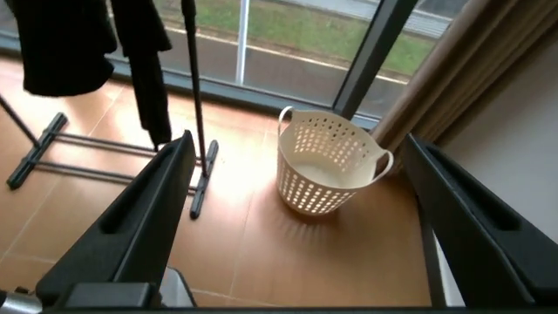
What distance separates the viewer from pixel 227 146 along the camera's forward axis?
1.359 metres

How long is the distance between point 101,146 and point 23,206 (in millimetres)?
352

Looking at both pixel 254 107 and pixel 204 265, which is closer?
pixel 204 265

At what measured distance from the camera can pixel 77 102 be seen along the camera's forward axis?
133.7cm

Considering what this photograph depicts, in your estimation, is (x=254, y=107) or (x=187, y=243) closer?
(x=187, y=243)

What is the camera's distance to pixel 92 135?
126.0cm

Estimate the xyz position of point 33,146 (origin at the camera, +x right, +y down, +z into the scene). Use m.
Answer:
(-1.056, -0.061, 1.190)

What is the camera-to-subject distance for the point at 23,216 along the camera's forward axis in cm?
105.1

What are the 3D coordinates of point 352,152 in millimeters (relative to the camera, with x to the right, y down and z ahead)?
(337, -34, 1264)

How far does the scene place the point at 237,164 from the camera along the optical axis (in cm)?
132.3

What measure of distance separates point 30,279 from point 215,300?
0.630 m

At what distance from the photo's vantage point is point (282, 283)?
1.095m

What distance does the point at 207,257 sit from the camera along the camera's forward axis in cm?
109.5

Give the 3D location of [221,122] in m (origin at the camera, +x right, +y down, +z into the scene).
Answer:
(-0.285, -0.190, 1.425)

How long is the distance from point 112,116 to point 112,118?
1.1 cm

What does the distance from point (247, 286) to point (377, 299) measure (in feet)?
1.729

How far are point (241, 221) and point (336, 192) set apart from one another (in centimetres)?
43.1

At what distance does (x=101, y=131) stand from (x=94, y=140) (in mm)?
65

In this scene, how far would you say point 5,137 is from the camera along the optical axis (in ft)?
3.905

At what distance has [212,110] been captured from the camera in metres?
1.455
